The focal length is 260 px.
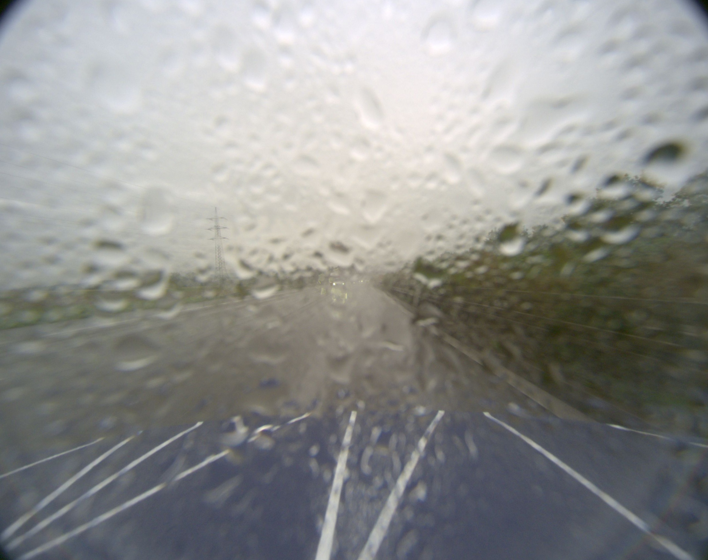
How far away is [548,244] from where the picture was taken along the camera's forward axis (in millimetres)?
40937

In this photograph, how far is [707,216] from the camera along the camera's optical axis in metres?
23.2

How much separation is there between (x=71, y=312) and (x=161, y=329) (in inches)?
389

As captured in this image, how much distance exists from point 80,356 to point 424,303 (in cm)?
1137

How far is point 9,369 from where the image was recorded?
543 centimetres

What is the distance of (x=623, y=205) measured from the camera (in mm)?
28289

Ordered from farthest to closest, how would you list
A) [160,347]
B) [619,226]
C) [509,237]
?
[509,237], [619,226], [160,347]

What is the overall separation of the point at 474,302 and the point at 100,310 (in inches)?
776

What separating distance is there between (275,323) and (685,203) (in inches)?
1500

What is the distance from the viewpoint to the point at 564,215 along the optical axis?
35179 mm

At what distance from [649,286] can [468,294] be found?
173 inches

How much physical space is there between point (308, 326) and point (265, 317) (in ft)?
12.1

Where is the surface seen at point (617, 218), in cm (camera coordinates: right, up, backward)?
(3093, 712, -3016)

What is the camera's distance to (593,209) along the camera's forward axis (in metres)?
31.3

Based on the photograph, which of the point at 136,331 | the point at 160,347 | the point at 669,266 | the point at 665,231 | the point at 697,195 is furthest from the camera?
the point at 665,231

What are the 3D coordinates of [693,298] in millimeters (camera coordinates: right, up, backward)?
(4226, -234, -3191)

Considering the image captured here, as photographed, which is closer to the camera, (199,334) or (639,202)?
(199,334)

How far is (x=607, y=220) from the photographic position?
95.3ft

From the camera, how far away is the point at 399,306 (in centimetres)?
1449

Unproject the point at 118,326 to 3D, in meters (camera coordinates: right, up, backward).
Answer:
(-9.81, -1.95, -10.72)

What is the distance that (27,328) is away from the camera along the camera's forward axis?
10679mm

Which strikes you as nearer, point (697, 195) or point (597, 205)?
point (697, 195)
